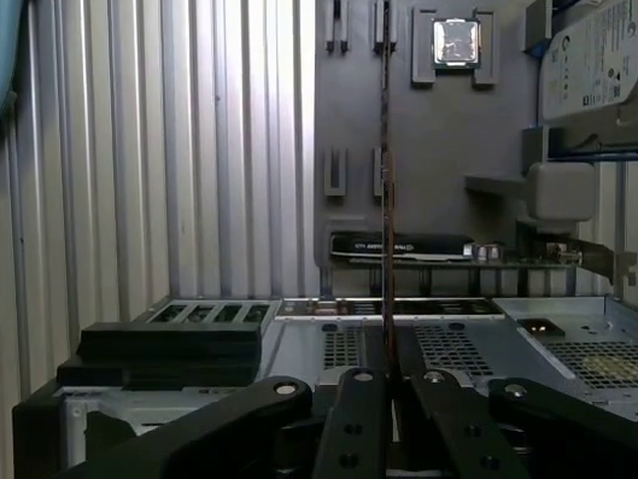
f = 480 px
Suppose the silver hard drive leans over sideways onto the ram. Which side of the silver hard drive should be propped, right or left, camera's view? left
From the viewpoint of someone standing in front of the camera but facing toward the lens, on which side, right or left, does the silver hard drive sit relative to the square silvery processor chip at column 456, row 41? left
